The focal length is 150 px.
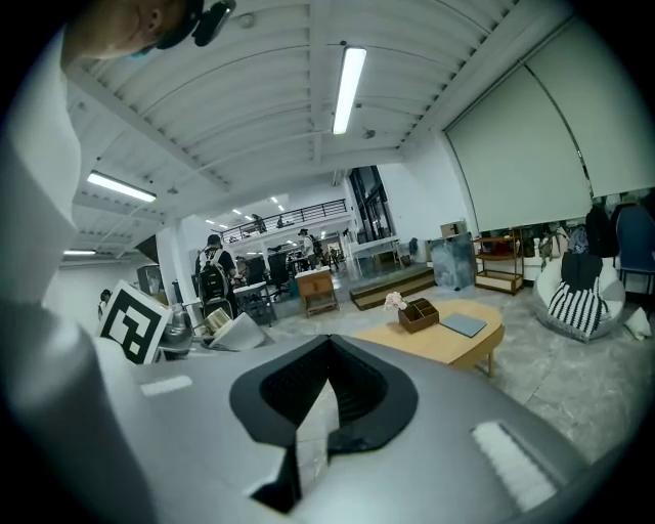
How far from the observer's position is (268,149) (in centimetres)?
201.1

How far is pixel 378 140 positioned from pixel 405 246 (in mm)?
2285

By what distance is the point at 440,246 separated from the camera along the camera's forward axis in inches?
78.52

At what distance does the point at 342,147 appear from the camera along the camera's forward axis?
2.43 m

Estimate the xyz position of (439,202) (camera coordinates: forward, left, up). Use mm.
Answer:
(2267, -1896, 1010)

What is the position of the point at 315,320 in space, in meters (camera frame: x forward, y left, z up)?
(2.302, 0.221, -0.937)

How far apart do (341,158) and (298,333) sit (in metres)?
3.10

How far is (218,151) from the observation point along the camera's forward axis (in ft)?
5.37

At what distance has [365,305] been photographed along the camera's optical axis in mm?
2241

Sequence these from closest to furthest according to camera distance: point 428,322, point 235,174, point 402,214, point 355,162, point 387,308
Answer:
1. point 428,322
2. point 387,308
3. point 235,174
4. point 355,162
5. point 402,214

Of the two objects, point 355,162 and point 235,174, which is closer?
point 235,174

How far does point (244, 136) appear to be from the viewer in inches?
61.87

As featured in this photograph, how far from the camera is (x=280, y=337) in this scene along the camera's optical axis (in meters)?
1.99

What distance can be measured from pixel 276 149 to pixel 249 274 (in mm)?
2541

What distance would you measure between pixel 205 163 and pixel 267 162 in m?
1.01

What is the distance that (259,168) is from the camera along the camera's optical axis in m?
2.38

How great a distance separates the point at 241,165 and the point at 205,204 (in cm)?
116.2

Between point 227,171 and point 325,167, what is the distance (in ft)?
5.75

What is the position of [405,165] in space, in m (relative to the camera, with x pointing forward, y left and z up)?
(2.753, -1.581, 1.989)

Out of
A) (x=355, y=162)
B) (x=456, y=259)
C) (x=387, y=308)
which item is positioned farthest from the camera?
(x=355, y=162)

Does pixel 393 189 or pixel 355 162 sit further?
pixel 393 189

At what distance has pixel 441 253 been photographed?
2.01 meters

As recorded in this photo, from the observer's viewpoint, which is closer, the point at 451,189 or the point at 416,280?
the point at 451,189
